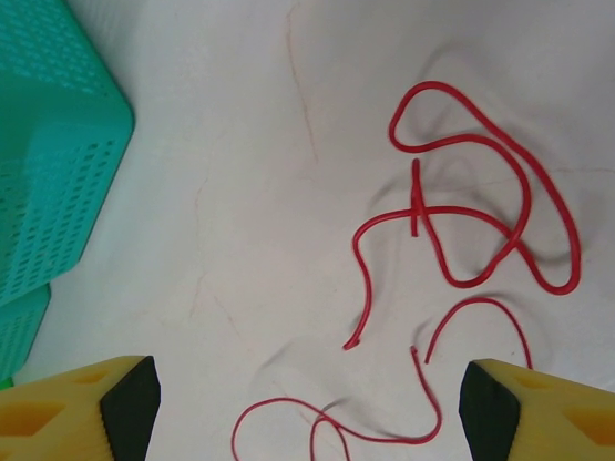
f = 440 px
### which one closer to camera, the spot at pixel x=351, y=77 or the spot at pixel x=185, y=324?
The spot at pixel x=351, y=77.

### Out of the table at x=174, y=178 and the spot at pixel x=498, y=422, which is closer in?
The spot at pixel x=498, y=422.

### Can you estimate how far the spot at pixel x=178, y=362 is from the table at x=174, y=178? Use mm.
137 millimeters.

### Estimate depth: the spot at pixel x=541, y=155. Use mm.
149 millimeters.

